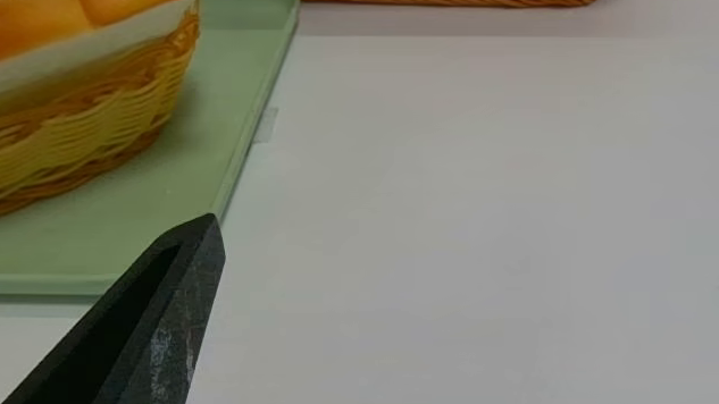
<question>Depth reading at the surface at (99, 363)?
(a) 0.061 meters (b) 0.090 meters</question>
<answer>b</answer>
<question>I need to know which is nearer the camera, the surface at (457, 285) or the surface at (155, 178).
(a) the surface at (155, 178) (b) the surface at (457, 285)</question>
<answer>b</answer>
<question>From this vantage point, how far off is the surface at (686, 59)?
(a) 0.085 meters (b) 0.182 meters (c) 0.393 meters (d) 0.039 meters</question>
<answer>c</answer>
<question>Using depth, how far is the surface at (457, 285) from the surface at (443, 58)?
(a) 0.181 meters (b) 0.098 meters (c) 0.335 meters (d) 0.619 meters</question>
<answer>a</answer>
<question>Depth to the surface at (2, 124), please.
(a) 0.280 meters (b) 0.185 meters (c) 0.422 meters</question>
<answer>a</answer>
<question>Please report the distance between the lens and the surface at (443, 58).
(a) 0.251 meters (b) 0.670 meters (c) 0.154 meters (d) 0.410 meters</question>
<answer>d</answer>
